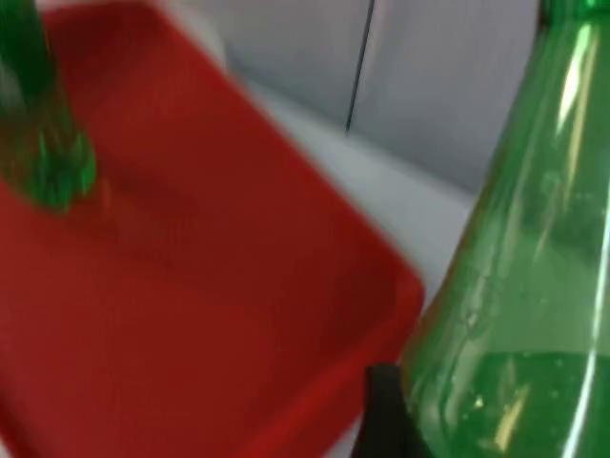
the point at (405, 411) depth estimate (cm) ... 9
distance from the point at (363, 264) to the point at (477, 153) (cm) ... 15
the point at (340, 387) depth (from camera) (cm) ... 33
